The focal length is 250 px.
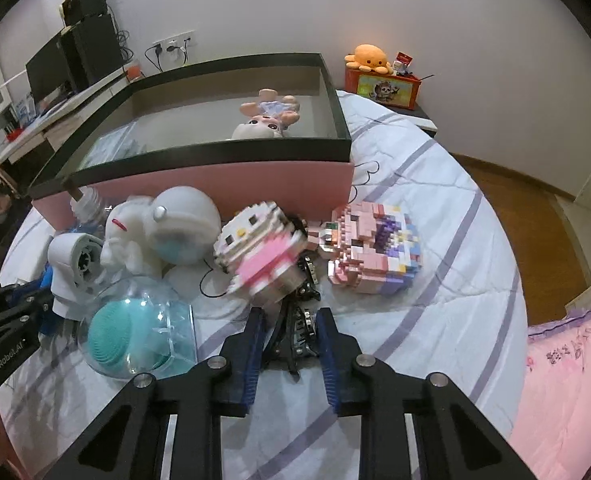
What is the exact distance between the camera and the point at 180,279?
133 millimetres

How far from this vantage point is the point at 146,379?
0.059 meters

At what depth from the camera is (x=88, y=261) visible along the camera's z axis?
0.407ft

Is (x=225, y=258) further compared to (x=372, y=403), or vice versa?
(x=225, y=258)

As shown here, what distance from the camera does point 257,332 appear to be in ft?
0.314

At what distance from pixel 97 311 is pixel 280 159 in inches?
4.98

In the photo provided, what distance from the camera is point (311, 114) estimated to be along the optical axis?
241mm

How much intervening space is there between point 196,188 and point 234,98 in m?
0.214

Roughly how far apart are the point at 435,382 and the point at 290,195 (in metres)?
0.115

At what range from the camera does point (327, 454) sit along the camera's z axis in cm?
7.7

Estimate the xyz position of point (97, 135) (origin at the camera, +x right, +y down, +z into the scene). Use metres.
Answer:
(-0.240, -0.134, 0.211)

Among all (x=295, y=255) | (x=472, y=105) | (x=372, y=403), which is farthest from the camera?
(x=472, y=105)

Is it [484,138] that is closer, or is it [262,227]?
[262,227]

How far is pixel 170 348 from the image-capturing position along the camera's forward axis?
97 mm

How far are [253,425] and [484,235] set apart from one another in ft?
0.630

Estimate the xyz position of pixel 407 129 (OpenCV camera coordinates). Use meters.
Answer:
(0.120, -0.119, 0.228)

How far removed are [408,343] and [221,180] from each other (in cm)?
13.0

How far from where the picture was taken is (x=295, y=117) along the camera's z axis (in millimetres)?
161

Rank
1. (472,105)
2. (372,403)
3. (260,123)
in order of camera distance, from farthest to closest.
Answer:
(472,105) > (260,123) > (372,403)

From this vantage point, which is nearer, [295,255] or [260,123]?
[295,255]

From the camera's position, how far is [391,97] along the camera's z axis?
92.3cm

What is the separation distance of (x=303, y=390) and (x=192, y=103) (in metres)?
0.345

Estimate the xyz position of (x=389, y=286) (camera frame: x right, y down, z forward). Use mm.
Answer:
(47, 23, 116)
